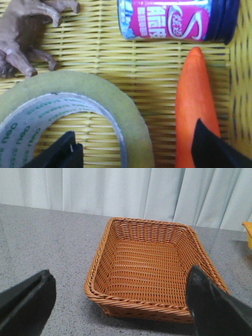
How far to the left or right of where the gripper is pointing is the pink-labelled can at (172,13)?
24 millimetres to the right.
In the left-right direction, how far is the orange carrot at (195,118) from the fingers?
38 millimetres to the right.
Where is the toy animal at (28,29) relative to my fingertips, in my own frame?
88 millimetres to the left, then 51 millimetres up, then 84 millimetres forward.
Verify: TCP axis passes within 22 millimetres of the tape at (80,118). Yes or no?
No.
How far is it, along the gripper's heading, from the fingertips to the pink-labelled can at (172,13)?
55 millimetres.
